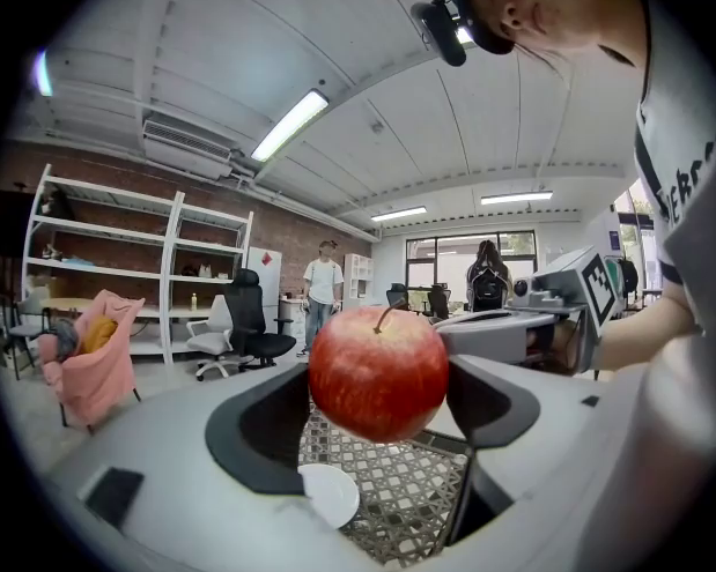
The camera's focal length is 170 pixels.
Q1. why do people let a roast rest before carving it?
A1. resting helps the meat hold onto its juices when you cut it.

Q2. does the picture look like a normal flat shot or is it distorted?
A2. distorted, like a fisheye lens

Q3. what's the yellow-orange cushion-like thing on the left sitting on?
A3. it's on the pink chair.

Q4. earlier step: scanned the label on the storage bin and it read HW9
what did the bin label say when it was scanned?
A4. HW9

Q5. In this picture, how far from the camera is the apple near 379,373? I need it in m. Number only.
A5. 0.08

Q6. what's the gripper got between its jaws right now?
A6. a red apple

